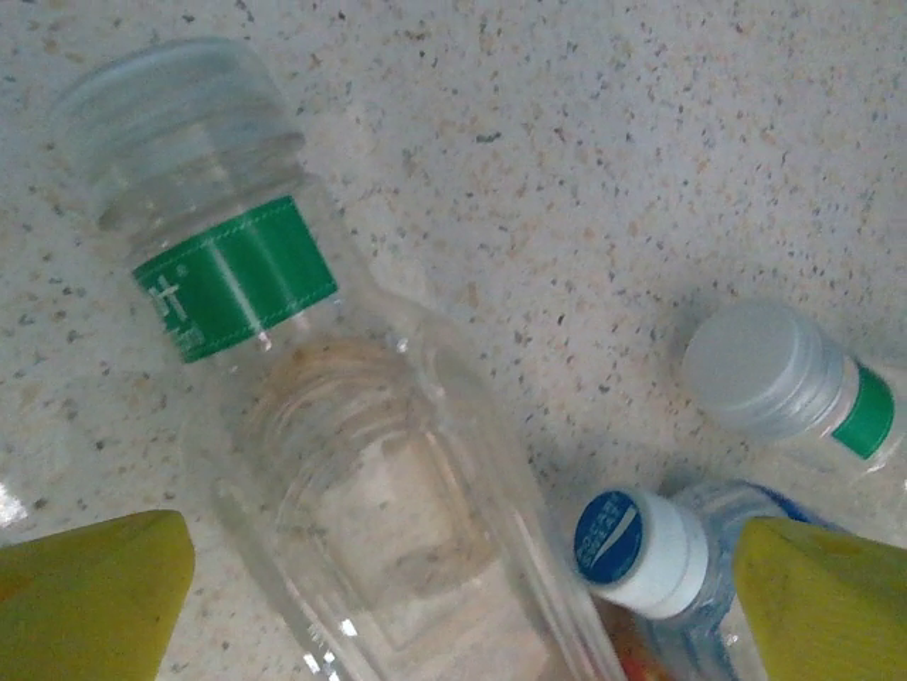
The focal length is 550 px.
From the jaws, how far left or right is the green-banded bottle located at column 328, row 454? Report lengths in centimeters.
Left 3.5 centimeters
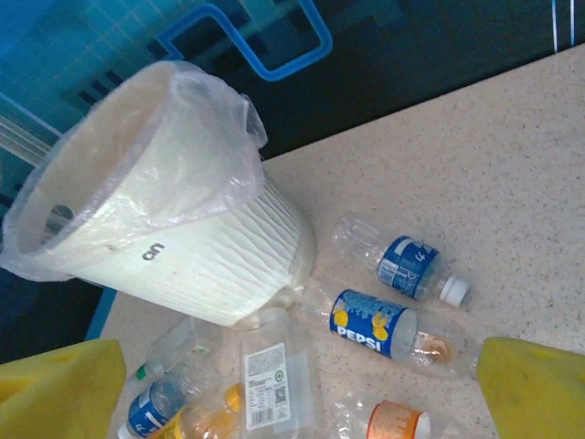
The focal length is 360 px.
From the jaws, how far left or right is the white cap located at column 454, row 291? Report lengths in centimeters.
Right 16.4 centimeters
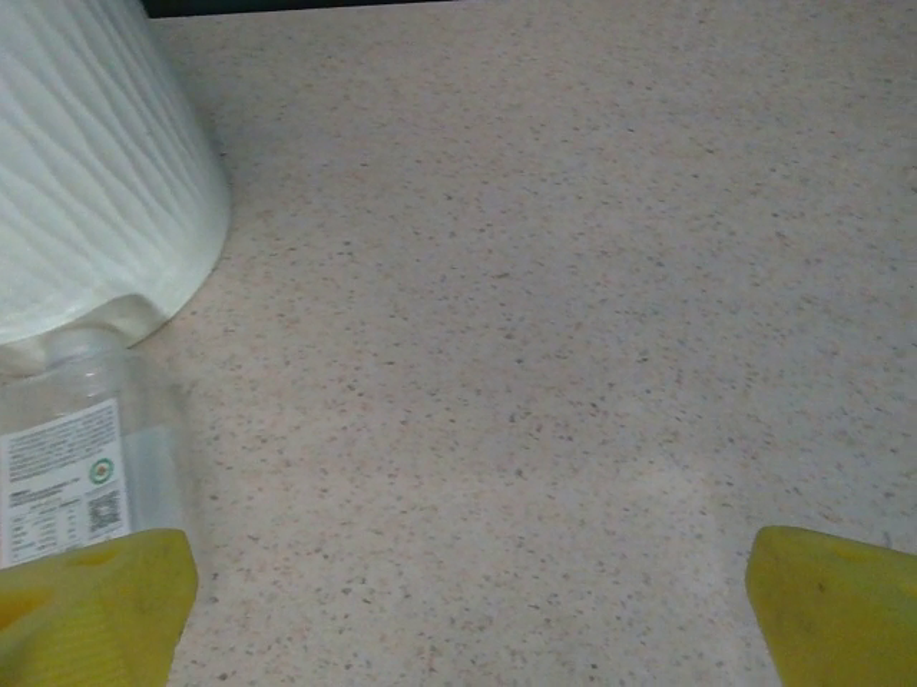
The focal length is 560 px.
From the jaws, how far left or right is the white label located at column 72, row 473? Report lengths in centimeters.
Left 19.3 centimeters
